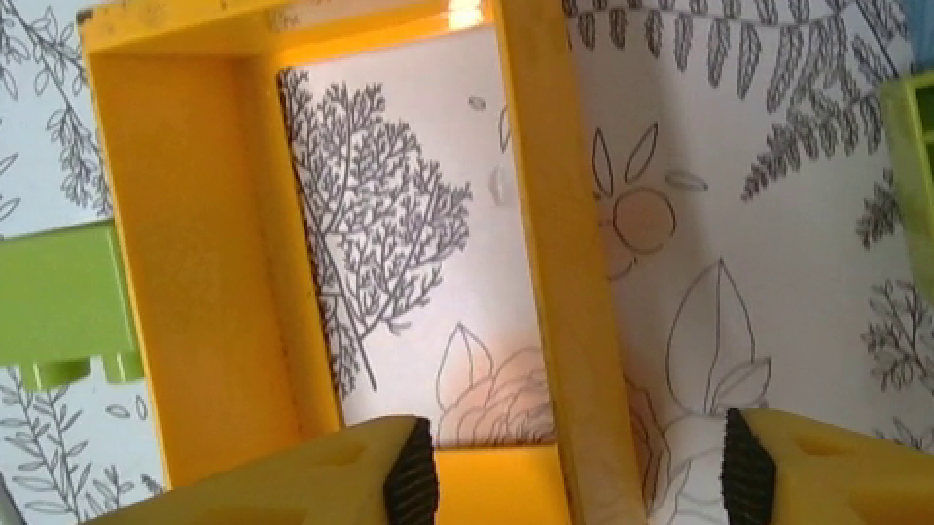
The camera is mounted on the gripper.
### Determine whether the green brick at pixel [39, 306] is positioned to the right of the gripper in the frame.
No

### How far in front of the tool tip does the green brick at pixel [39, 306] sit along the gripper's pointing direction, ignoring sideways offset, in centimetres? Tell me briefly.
2cm in the pointing direction.

